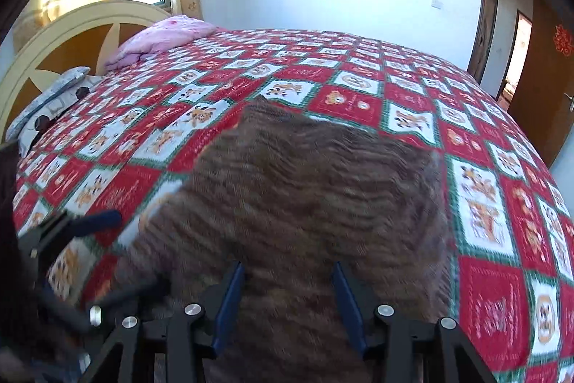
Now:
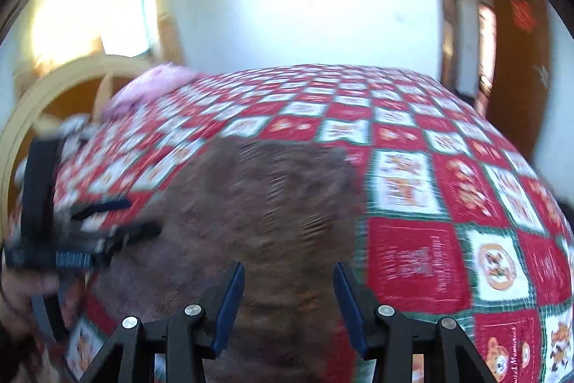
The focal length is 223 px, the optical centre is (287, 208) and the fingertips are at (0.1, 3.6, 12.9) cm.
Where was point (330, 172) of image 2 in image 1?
[432, 187]
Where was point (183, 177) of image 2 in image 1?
[217, 160]
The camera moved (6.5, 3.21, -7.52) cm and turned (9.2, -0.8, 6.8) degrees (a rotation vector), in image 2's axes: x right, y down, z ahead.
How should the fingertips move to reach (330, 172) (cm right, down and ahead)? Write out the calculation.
Same point in image 1: (432, 187)
Lens distortion: too large to triangulate
Depth by eye ≈ 23.7 cm
Right of the camera ≈ 4.8 cm
Down from the camera ≈ -3.9 cm
From the fingertips = (right, down, depth) - fingertips = (4.8, -3.9, 23.7) - (0.1, 3.6, 12.9) = (4.7, -7.5, 10.8) cm
Between the fingers? no
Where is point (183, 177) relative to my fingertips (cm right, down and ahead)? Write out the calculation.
Same point in image 1: (217, 160)
Lens distortion: too large to triangulate
Depth by eye ≈ 26.2 cm
Right of the camera ≈ -13.3 cm
Down from the camera ≈ -4.1 cm
From the fingertips = (right, down, depth) - fingertips = (-13.3, -4.1, 26.2) - (0.1, 3.6, 12.9) = (-13.4, -7.7, 13.3) cm
Between the fingers? no
